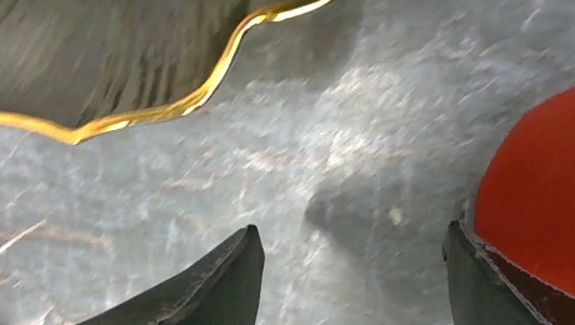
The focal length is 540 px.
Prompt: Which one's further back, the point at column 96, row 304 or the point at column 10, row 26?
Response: The point at column 96, row 304.

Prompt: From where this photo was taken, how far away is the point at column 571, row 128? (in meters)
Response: Approx. 0.129 m.

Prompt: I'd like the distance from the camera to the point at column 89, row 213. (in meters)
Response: Approx. 0.209 m.

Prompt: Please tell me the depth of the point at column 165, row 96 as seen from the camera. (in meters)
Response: Approx. 0.140 m.

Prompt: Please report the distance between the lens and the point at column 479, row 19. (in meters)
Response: Approx. 0.136 m.

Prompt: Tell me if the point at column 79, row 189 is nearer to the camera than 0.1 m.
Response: Nope.

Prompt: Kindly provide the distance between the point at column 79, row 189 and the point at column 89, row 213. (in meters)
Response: Approx. 0.009 m.

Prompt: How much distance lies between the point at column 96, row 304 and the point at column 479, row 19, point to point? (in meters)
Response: Approx. 0.172 m.

